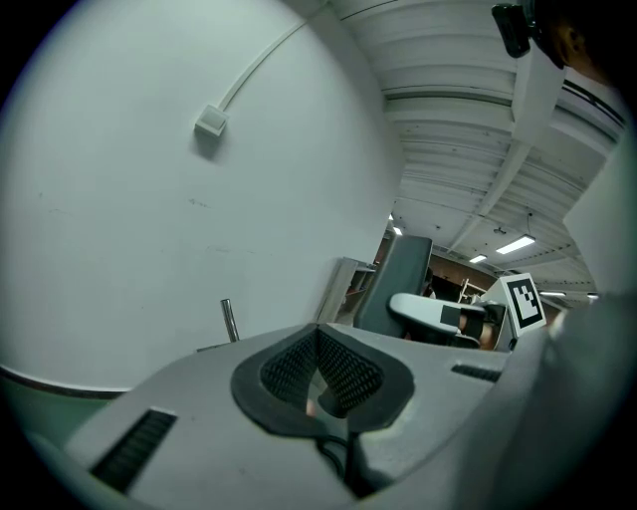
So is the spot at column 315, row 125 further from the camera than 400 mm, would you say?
yes

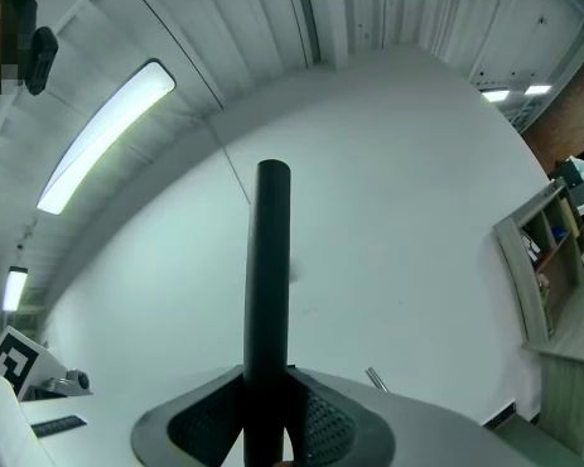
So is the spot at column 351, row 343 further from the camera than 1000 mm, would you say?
no

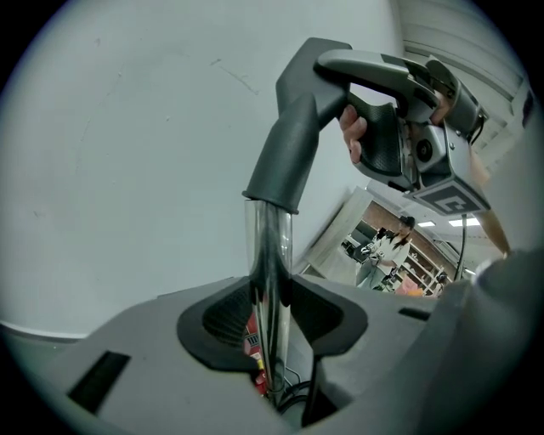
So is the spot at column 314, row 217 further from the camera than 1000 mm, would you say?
no

